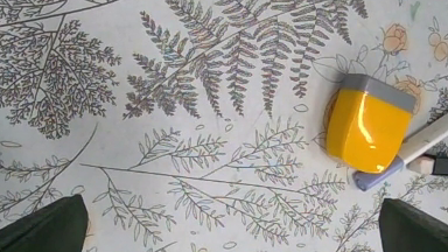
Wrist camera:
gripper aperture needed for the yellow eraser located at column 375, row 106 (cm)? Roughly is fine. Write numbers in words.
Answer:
Five centimetres.
